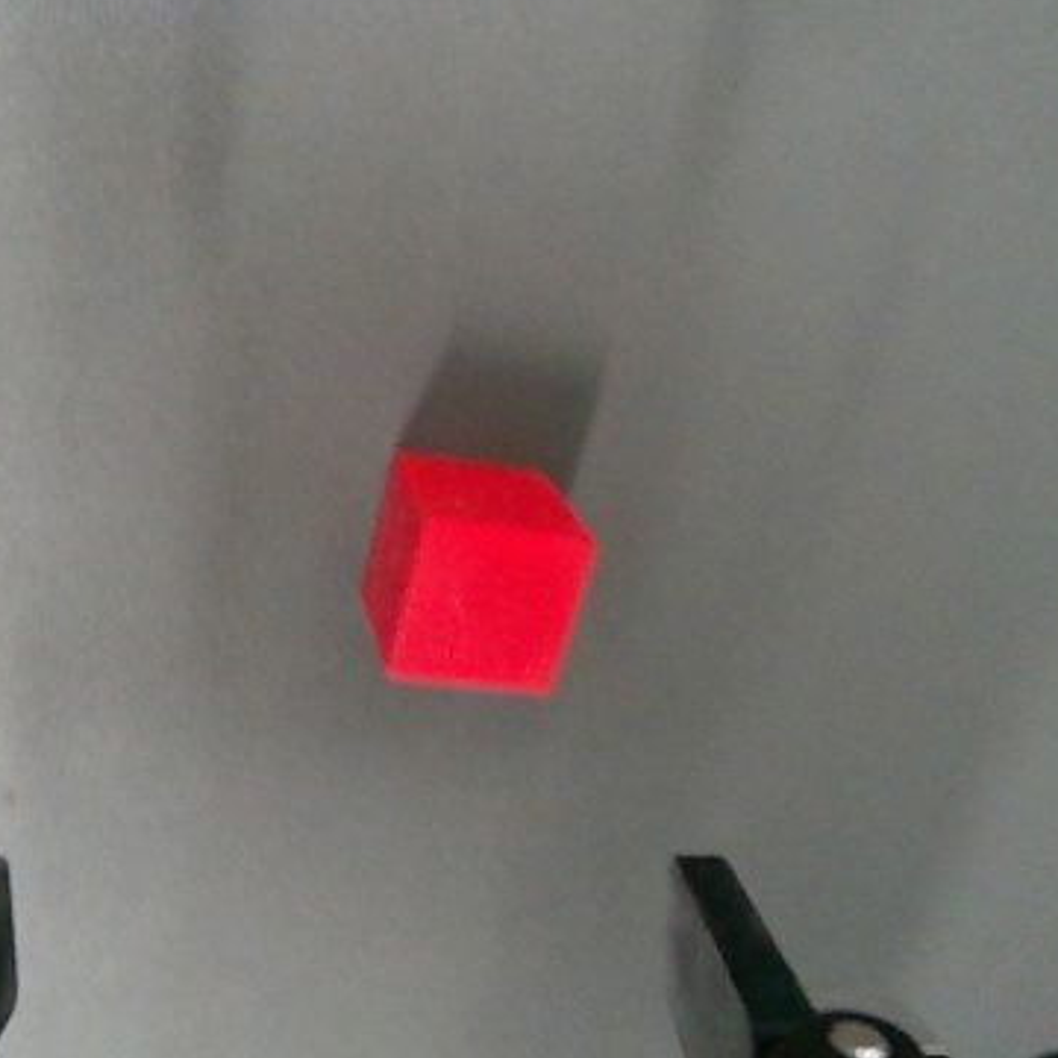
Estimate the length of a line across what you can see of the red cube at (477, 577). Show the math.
True size: about 4.7 cm
Edge pixels: (459, 687), (496, 466)
Size in the image = sqrt((496 - 459)^2 + (687 - 466)^2) = 224 px
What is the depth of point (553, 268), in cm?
23.3
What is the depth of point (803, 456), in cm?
26.2
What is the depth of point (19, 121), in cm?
20.3
